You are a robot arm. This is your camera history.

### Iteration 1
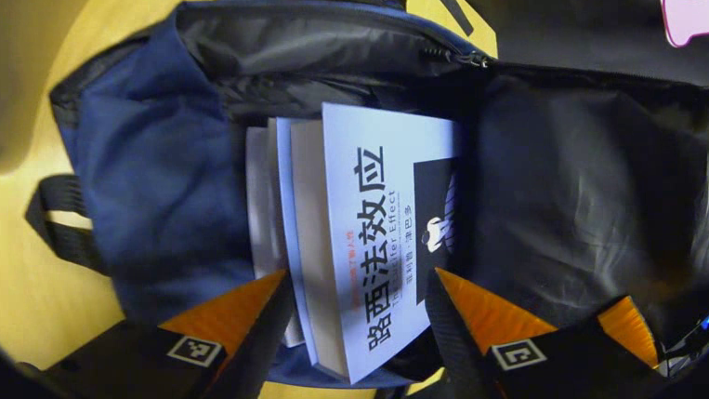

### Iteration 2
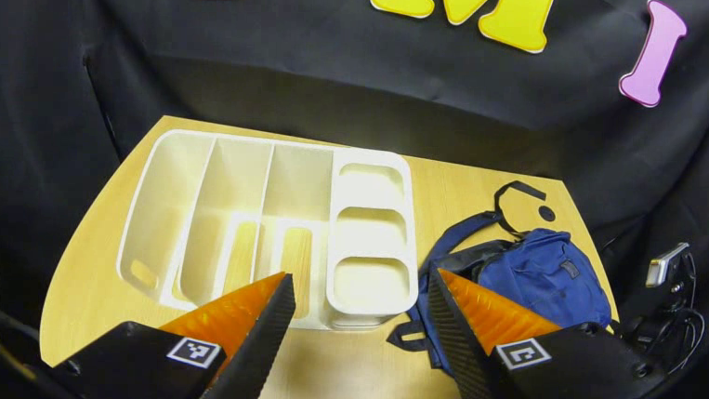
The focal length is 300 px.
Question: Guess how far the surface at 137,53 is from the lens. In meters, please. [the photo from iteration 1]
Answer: 0.108 m.

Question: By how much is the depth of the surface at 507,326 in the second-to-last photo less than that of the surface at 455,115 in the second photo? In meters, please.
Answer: 0.487 m.

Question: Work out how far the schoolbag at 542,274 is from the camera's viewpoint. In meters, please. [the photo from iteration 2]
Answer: 0.410 m.

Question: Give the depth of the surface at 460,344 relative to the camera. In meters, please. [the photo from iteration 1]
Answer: 0.084 m.

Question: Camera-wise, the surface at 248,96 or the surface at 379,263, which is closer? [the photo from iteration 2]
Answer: The surface at 379,263.

